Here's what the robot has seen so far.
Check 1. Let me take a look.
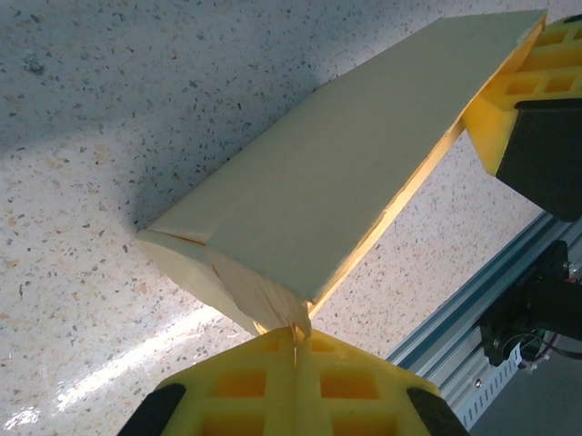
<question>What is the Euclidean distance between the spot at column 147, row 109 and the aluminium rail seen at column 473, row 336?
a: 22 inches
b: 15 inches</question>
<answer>b</answer>
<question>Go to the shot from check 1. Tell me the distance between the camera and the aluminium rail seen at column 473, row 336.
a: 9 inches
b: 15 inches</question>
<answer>b</answer>
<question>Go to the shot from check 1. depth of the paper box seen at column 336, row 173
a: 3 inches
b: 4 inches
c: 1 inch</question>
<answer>b</answer>
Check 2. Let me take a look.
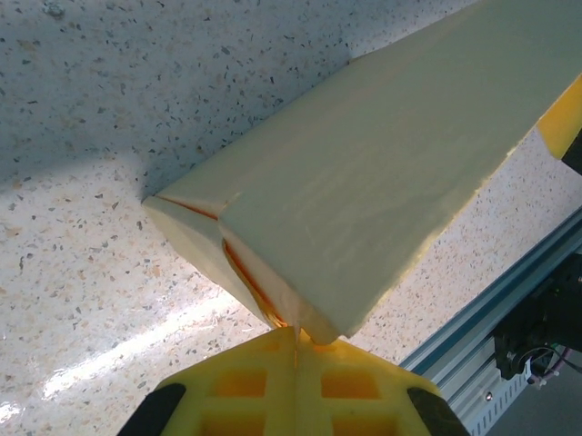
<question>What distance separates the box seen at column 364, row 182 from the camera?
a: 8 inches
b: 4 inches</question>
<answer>b</answer>
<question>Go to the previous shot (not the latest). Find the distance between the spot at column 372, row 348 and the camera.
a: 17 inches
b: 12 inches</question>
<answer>b</answer>
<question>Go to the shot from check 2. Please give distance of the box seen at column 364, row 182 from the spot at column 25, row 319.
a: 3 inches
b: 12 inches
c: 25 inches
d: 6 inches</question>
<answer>d</answer>
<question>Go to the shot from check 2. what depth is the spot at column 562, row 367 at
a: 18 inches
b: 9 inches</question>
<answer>a</answer>
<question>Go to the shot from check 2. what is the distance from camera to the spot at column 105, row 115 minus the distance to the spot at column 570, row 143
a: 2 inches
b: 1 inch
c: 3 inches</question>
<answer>b</answer>
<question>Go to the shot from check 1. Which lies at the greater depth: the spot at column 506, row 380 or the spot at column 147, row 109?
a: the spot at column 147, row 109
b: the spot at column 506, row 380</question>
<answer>b</answer>
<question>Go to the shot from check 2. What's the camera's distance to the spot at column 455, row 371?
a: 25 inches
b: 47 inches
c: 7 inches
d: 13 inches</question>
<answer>d</answer>
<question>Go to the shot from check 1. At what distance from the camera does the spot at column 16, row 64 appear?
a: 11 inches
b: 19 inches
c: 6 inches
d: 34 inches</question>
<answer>c</answer>
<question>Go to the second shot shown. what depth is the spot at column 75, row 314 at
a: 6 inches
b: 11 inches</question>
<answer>a</answer>
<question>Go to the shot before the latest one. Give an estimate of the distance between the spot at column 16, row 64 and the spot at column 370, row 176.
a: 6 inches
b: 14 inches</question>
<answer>a</answer>
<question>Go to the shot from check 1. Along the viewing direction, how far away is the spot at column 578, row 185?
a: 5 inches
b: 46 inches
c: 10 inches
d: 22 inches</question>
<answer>a</answer>
